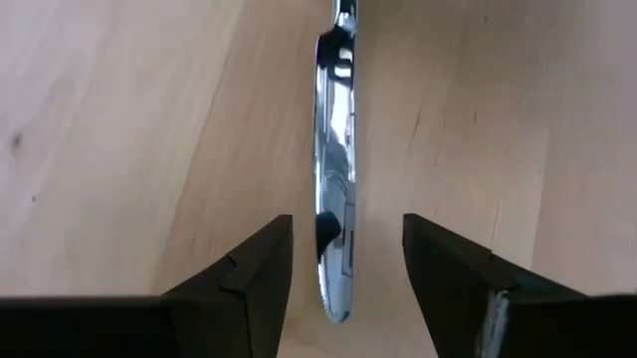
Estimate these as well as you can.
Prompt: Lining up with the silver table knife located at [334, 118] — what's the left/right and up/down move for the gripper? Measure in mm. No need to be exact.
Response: 4 mm left / 34 mm up

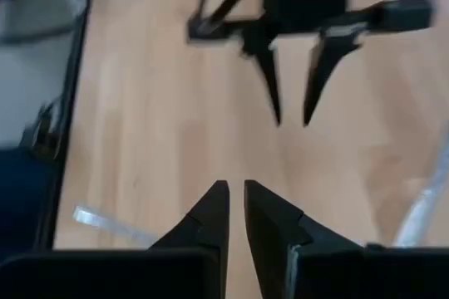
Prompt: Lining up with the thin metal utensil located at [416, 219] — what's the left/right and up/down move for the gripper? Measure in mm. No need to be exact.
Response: 222 mm right / 127 mm down

